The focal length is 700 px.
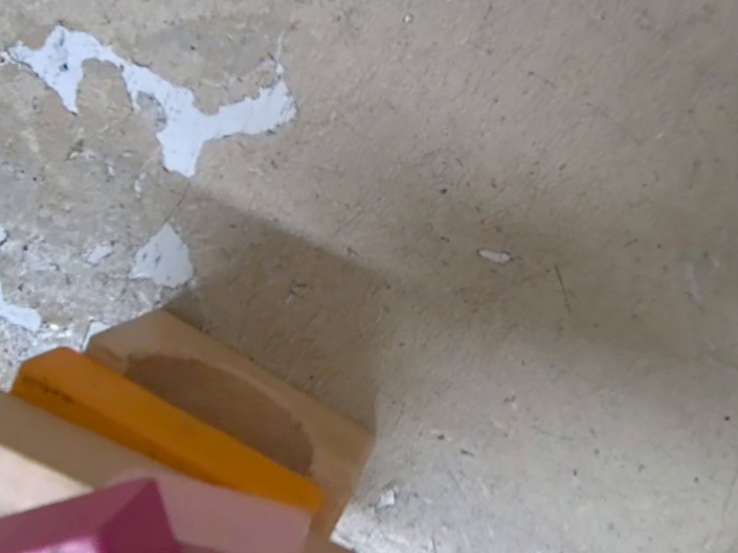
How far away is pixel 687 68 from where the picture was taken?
148 mm

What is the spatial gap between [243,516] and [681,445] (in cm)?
10.4

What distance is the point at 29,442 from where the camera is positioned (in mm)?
120

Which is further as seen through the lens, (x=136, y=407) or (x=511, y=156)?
(x=511, y=156)

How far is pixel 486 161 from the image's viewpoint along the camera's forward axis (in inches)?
6.19

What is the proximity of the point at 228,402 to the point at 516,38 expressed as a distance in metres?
0.097

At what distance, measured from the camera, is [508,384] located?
162 millimetres

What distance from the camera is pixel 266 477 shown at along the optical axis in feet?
0.429

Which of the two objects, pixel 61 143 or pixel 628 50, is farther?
pixel 61 143

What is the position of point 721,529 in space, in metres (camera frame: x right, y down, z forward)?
(0.081, 0.054, 0.158)

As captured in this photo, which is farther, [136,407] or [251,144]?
[251,144]

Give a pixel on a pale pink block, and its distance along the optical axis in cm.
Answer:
(239, 523), 10.1 cm

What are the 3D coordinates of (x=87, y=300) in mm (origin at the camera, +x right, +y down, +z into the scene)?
(-67, 5, 177)

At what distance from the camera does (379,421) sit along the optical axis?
0.552ft

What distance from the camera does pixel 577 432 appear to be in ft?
0.527

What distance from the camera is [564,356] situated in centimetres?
15.9

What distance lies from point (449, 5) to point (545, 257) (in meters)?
0.057

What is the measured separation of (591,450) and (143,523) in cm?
10.6
